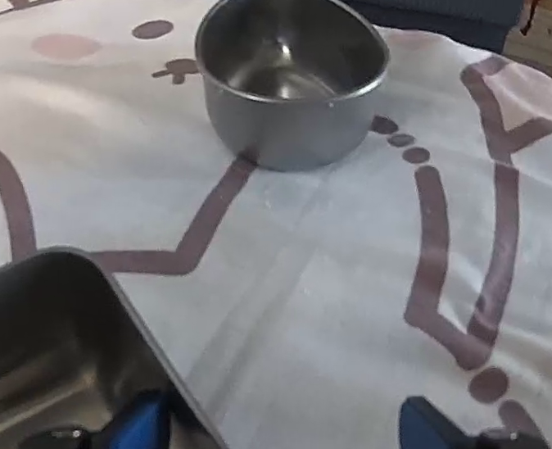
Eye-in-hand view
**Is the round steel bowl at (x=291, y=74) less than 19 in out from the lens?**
Yes.

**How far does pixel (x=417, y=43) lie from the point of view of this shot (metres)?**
About 0.334 m.

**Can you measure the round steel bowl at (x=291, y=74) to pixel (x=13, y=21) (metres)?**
About 0.203 m.

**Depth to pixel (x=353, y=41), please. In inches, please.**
About 11.1 in.

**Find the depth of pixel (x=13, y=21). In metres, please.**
About 0.371 m.

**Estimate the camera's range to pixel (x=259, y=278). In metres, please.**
About 0.224 m.

